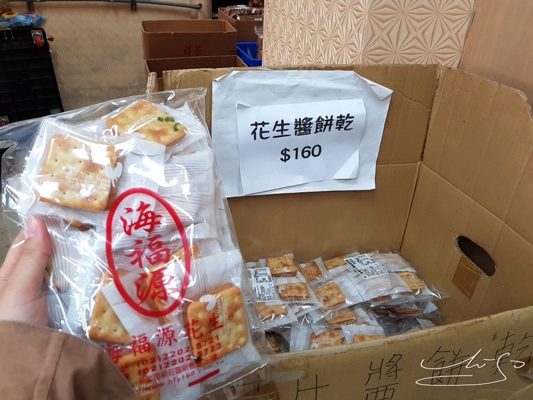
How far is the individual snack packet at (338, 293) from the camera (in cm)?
71.9
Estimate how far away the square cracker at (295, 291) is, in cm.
72.6
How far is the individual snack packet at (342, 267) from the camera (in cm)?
78.5
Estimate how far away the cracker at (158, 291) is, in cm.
36.5
